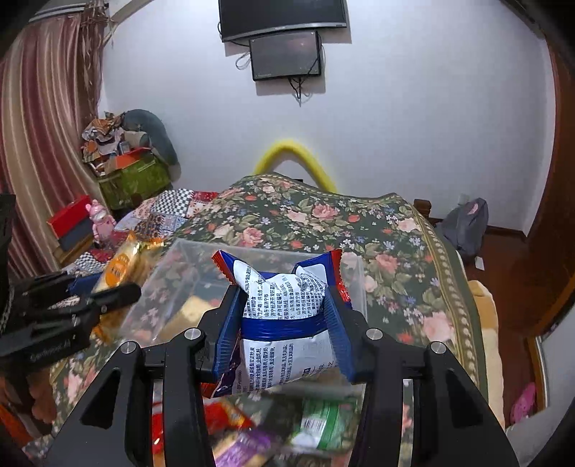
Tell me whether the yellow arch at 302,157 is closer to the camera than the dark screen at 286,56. nope
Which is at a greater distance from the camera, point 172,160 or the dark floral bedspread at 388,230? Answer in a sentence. My answer is point 172,160.
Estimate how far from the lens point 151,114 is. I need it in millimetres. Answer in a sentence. The camera is 1253 millimetres from point 151,114.
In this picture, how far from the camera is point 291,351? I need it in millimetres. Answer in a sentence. It's roughly 98 millimetres from the lens.
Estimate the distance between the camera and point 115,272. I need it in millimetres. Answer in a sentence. It's roughly 147 millimetres from the lens.
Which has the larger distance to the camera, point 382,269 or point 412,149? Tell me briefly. Looks like point 412,149.
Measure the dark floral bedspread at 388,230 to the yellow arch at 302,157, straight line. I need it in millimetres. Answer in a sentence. They're about 1005 millimetres apart.
